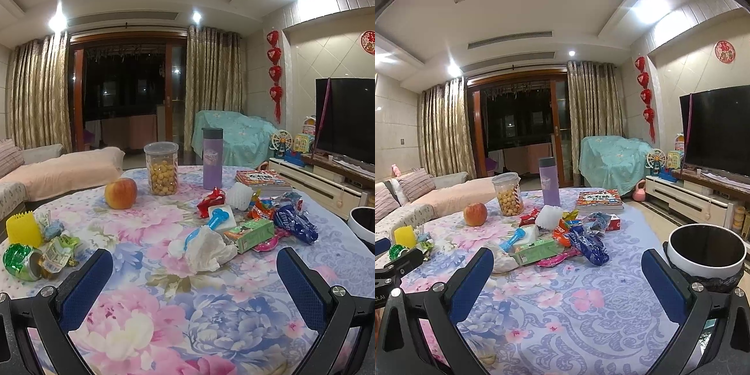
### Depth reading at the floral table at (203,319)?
I'd say 0.21 m.

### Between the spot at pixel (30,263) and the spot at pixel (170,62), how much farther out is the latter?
2.28 m farther.

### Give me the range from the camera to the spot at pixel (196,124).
Approximately 2.65 m.

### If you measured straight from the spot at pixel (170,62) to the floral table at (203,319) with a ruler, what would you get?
I'd say 3.07 m.

